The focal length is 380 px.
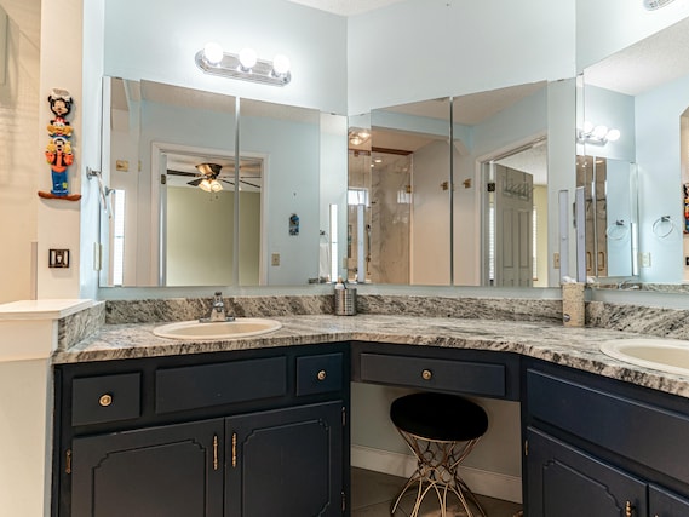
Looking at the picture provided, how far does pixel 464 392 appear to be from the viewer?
1.42 m

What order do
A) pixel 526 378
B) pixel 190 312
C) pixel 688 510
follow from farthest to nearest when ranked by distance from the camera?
pixel 190 312, pixel 526 378, pixel 688 510

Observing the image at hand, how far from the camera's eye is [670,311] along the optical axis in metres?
1.40

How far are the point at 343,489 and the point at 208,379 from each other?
732 millimetres

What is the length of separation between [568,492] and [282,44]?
2.38 metres

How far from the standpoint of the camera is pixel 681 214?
1.40 metres

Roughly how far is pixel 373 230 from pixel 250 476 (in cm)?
134

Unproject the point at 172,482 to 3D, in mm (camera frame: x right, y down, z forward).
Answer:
(-577, 753, 1278)

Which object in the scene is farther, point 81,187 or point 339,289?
point 339,289

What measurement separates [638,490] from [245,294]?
1690 mm

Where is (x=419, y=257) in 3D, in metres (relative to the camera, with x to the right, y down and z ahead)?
(0.41, -0.01, 2.08)

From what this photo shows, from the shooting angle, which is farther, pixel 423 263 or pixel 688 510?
pixel 423 263

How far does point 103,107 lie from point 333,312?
1.48m

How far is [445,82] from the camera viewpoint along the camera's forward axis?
2.04m

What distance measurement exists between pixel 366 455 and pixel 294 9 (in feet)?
8.44

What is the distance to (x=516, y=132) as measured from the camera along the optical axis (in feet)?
6.21

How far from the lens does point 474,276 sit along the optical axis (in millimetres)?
1947

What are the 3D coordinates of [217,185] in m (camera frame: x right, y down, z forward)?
(-0.65, -0.37, 1.96)

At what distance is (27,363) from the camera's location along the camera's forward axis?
44.4 inches

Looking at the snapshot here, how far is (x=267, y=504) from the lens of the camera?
1391 millimetres

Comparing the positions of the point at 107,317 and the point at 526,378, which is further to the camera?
the point at 107,317

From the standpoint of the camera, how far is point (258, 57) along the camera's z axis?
206 cm

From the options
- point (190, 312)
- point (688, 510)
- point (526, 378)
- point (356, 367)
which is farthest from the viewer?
point (190, 312)
